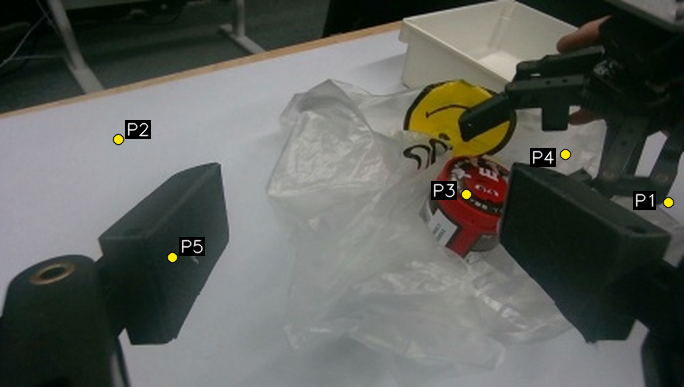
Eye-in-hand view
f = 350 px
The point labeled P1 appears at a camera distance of 41.0 cm.
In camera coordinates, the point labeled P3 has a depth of 24.3 cm.
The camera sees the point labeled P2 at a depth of 32.2 cm.
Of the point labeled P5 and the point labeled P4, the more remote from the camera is the point labeled P4.
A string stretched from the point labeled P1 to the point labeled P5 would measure 53.9 cm.
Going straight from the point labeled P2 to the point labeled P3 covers 30.9 cm.
